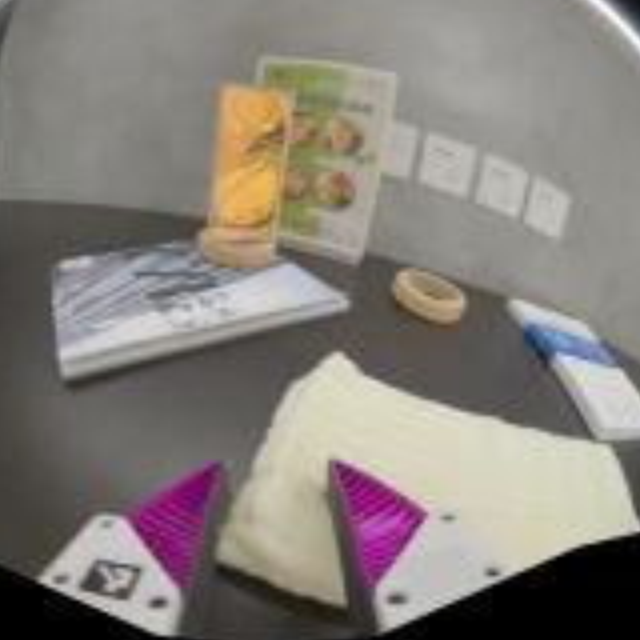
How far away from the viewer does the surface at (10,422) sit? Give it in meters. It's roughly 0.162 m from the lens.
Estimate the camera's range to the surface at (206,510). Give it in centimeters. That's 10.7 cm.
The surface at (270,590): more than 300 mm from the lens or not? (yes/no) no
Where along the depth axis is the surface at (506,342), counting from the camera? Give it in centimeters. About 43.4 cm.
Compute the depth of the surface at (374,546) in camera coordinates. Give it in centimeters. Around 9.1 cm.
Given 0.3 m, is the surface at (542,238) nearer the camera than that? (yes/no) no
